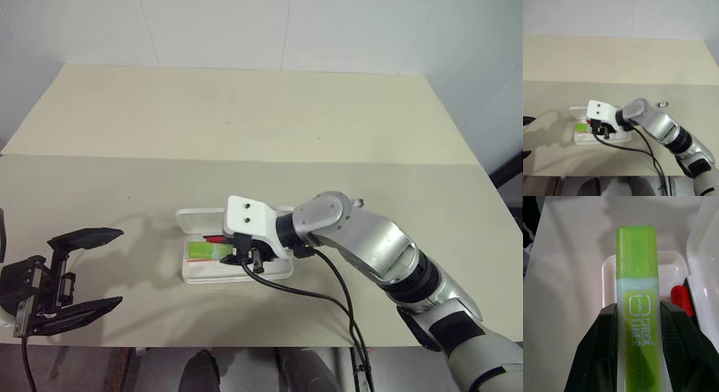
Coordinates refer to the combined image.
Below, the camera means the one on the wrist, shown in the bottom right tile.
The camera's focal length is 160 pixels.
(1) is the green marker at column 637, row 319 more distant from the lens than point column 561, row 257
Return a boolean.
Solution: False
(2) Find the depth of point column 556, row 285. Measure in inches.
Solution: About 8.1 in.
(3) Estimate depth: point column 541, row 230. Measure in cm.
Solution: About 23.7 cm.
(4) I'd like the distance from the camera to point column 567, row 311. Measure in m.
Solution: About 0.192 m.
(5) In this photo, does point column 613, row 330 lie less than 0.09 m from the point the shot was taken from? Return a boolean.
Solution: True
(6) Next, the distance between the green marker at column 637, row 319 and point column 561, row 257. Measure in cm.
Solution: About 17.3 cm.
